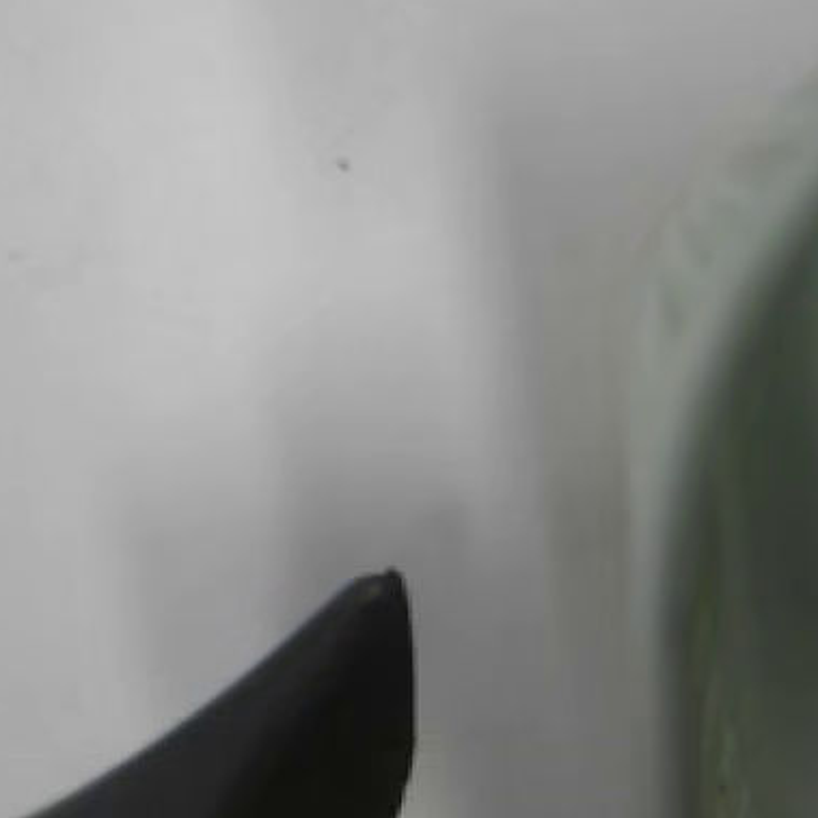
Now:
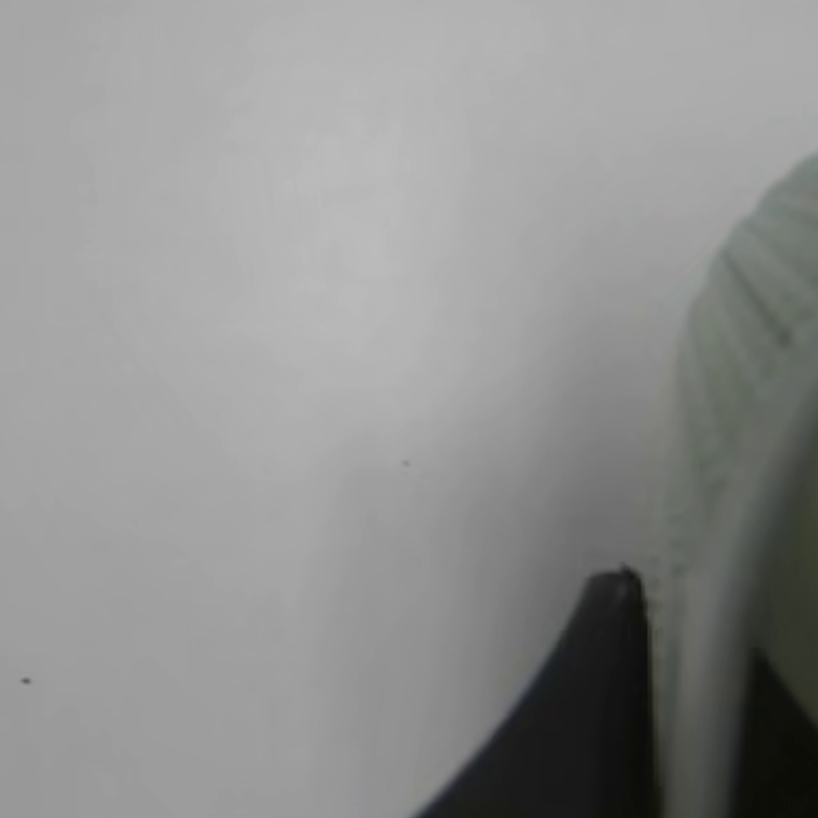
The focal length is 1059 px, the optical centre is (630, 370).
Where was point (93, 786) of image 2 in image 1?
out of view
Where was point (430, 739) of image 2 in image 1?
out of view
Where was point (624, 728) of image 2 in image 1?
on the gripper
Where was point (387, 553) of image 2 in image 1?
out of view
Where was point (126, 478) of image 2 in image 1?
out of view
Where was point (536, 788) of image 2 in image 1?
on the gripper
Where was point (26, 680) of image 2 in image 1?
out of view
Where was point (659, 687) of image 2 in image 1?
on the gripper
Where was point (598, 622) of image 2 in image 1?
on the gripper
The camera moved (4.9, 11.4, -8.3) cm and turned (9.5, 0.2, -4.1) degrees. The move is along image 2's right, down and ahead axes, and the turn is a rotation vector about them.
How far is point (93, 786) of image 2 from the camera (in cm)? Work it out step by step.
Same point in image 1: out of view, so can't triangulate
Depth ≈ 26.7 cm
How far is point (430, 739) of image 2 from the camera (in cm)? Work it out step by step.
Same point in image 1: out of view, so can't triangulate
Depth ≈ 28.2 cm
